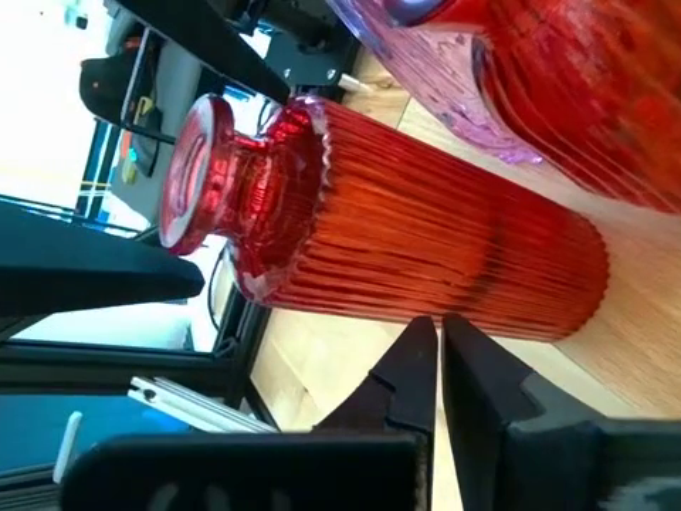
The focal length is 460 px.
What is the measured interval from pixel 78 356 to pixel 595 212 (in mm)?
432

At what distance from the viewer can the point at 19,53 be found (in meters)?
2.183

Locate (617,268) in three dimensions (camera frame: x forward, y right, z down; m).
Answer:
(0.162, 0.104, 0.005)

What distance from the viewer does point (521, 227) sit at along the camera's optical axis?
14.2 centimetres

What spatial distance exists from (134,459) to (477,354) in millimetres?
58

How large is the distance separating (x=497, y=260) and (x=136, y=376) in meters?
0.401

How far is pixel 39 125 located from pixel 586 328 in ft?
8.568

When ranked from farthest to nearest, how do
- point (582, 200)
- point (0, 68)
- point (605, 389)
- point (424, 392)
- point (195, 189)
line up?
1. point (0, 68)
2. point (582, 200)
3. point (605, 389)
4. point (195, 189)
5. point (424, 392)

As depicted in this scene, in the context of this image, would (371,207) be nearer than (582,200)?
Yes

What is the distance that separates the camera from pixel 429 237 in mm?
124

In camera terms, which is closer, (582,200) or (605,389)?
(605,389)

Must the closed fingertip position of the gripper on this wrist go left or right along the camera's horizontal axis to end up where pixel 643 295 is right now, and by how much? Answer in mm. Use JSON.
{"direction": "right", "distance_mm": 85}

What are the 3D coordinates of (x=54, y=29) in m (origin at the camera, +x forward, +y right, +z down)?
(2.213, -1.279, -1.020)

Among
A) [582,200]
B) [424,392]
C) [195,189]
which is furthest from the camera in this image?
[582,200]

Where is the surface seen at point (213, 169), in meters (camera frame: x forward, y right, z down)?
(0.108, -0.028, -0.019)

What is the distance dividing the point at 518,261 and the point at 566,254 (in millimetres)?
25

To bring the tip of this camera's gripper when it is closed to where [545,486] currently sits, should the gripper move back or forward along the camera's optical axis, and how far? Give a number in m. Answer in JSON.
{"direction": "back", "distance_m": 0.062}

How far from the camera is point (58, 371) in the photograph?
0.421 metres

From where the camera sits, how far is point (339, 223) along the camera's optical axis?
0.368 ft

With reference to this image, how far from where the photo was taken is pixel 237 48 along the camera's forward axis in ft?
0.636

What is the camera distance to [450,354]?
0.084 m

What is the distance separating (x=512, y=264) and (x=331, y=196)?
0.066 metres

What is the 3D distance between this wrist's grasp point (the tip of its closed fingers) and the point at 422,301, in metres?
0.027

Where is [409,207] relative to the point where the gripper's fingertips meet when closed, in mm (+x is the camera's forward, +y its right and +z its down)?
(12, -4, -31)

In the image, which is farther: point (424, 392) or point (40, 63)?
point (40, 63)

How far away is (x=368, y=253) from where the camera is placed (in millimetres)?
119

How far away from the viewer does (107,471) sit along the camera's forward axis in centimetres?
3.8
